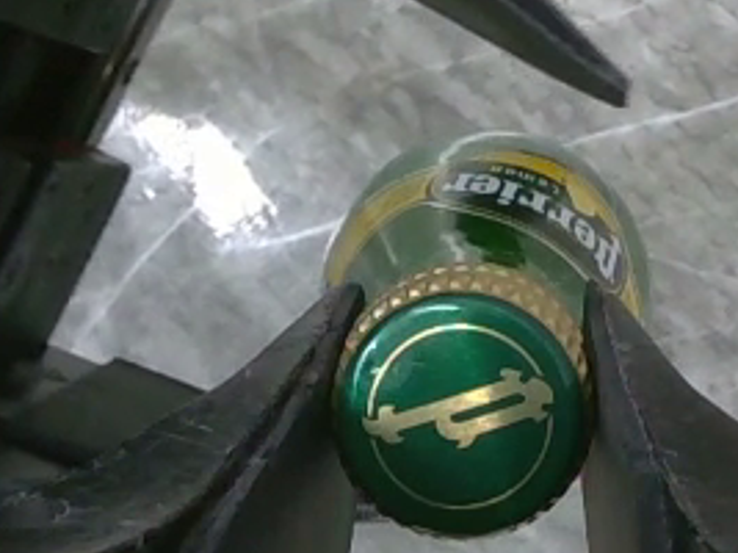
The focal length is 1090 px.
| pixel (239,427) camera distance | 101 millimetres. |
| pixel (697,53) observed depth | 362 millimetres. |
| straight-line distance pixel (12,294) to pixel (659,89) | 249 millimetres. |
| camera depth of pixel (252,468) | 91 millimetres. |
